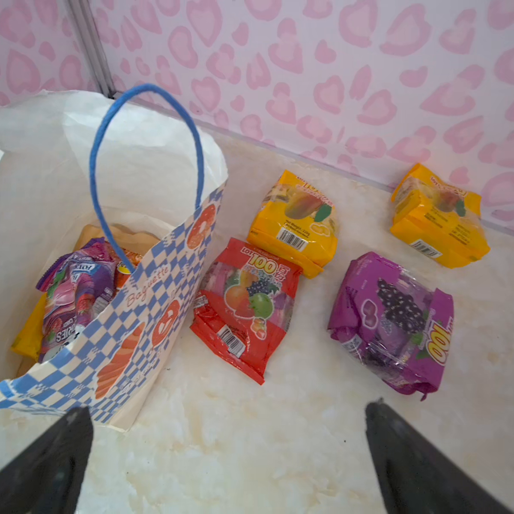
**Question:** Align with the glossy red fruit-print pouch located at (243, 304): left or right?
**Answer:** Right, no doubt.

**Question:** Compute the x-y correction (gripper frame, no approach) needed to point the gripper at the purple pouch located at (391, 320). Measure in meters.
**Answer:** To center the purple pouch located at (391, 320) on the tool axis, the gripper moves 0.227 m right and 0.160 m down.

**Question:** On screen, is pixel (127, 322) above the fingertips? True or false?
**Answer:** True.

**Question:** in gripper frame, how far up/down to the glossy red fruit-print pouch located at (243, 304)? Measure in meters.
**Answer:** For the arm to point straight at the glossy red fruit-print pouch located at (243, 304), its up/down shift in the end effector's frame is 0.154 m down.

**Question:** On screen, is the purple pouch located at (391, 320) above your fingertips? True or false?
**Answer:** True.

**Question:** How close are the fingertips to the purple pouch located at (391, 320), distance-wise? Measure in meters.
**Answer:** About 0.375 m from the purple pouch located at (391, 320).

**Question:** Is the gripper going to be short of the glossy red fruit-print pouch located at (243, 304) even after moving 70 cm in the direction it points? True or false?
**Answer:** false

